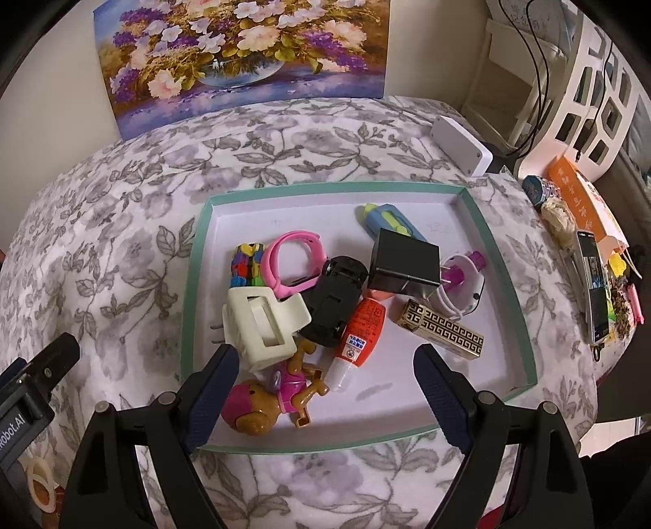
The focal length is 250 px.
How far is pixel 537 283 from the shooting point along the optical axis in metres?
0.22

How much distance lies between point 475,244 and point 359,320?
0.547ft

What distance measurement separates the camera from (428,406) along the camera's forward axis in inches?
6.68

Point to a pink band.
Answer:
(293, 261)

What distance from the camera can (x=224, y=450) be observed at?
13.0cm

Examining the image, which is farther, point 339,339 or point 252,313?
point 339,339

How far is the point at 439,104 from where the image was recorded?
0.42m

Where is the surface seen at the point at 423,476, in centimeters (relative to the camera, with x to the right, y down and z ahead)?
(7.9, 15.7, 14.2)

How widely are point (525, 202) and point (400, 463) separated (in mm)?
398

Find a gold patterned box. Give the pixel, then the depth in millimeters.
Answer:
(444, 334), 181 millimeters

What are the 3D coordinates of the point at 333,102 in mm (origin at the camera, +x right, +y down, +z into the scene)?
(16, -331, 382)

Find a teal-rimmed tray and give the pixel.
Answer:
(505, 261)

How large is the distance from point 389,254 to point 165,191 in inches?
11.80

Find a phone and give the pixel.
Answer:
(594,285)

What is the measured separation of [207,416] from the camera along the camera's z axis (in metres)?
0.07

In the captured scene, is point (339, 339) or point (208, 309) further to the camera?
point (208, 309)

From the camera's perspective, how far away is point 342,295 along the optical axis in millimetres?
185

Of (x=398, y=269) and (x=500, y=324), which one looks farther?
(x=500, y=324)

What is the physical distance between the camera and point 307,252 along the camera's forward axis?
23.0cm

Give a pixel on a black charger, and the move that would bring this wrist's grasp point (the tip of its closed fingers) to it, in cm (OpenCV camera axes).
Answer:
(403,261), offset (5.5, -5.0, 4.1)

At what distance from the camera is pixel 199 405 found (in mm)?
69

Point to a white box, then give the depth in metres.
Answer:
[462, 145], 0.285 metres

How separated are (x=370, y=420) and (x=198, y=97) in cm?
57.1
